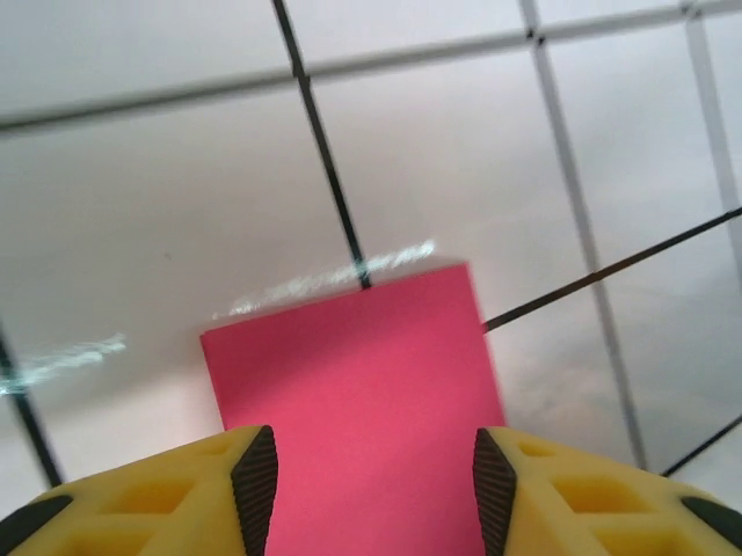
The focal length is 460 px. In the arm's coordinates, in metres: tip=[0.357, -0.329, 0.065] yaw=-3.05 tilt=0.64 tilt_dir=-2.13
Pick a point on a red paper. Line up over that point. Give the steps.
Red paper: pixel (372, 381)
Going straight down, the gripper lands at: (302, 395)
Offset right in the picture ≈ 0.023 m
Offset up in the picture ≈ 0.003 m
Picture right, in the arm's axes = (cos(yaw), sin(yaw)) = (cos(-3.05), sin(-3.05)) = (-0.996, -0.091)
Picture up, in the arm's axes = (-sin(yaw), cos(yaw)) = (0.091, -0.996)
Move = offset right × picture right + offset up × picture up = 0.023 × (-0.996, -0.091) + 0.003 × (0.091, -0.996) = (-0.023, -0.005) m
Goal = tip + move = (0.357, -0.329) + (-0.023, -0.005) = (0.334, -0.334) m
Length of the move = √((-0.023)² + (-0.005)²) = 0.024 m
Lined up before moving (within 0.02 m)? 0.024 ≥ 0.02, so no
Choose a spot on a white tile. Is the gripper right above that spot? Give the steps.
White tile: pixel (627, 86)
Going straight down, the gripper lands at: (302, 395)
Offset right in the picture ≈ 0.144 m
Offset up in the picture ≈ 0.124 m
Picture right, in the arm's axes = (cos(yaw), sin(yaw)) = (cos(-3.05), sin(-3.05)) = (-0.996, -0.091)
Picture up, in the arm's axes = (-sin(yaw), cos(yaw)) = (0.091, -0.996)
Move = offset right × picture right + offset up × picture up = 0.144 × (-0.996, -0.091) + 0.124 × (0.091, -0.996) = (-0.132, -0.137) m
Goal = tip + move = (0.357, -0.329) + (-0.132, -0.137) = (0.225, -0.466) m
Length of the move = √((-0.132)² + (-0.137)²) = 0.190 m
Lined up (within 0.02 m)? 0.190 ≥ 0.02, so no
